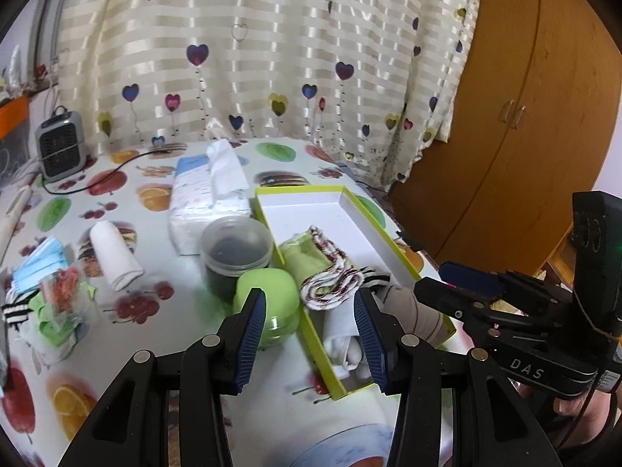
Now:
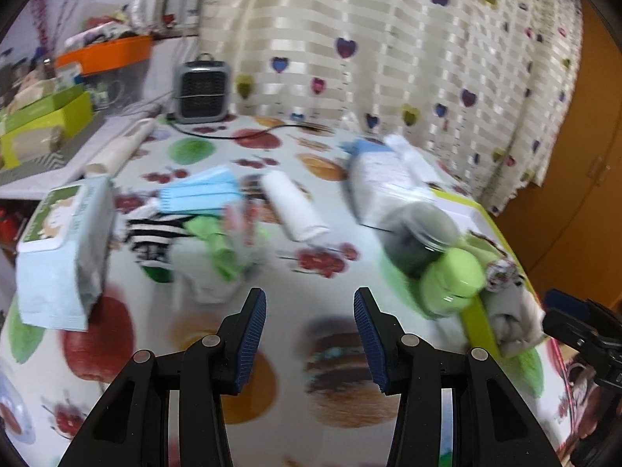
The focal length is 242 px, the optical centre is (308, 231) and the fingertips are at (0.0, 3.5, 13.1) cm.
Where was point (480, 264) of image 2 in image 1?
[294, 282]
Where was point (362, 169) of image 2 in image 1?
[171, 196]
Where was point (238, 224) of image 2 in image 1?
[48, 297]
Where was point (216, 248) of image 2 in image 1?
[41, 320]
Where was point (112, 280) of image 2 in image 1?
[12, 353]
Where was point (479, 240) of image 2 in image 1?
[311, 243]
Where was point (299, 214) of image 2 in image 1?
[112, 264]
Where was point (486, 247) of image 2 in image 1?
[314, 253]
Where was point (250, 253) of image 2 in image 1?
[64, 319]
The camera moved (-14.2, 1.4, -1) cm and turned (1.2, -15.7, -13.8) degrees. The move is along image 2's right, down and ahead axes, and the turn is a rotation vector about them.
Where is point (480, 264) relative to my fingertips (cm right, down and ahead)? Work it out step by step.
Match in image 1: (294, 282)
Lens distortion: too large to triangulate
Depth: about 19.9 cm
Right of the camera: about 17.4 cm
Down from the camera: about 3.3 cm
Offset = (right, down, depth) - fingertips = (17.4, 3.3, 19.9) - (0.0, 3.5, 13.1) = (17.4, -0.2, 6.8) cm
If I closed now, would that point be between the fingertips? no
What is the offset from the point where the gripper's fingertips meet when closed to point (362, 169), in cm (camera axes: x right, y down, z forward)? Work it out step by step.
Match in image 1: (171, 196)
Lens distortion: too large to triangulate
Depth: about 29.6 cm
Right of the camera: about 6.9 cm
Down from the camera: about -8.0 cm
Offset = (right, down, depth) - fingertips = (6.9, -8.0, 29.6) - (0.0, 3.5, 13.1) = (6.9, -11.5, 16.5) cm
If I closed now, would that point be between the fingertips? no
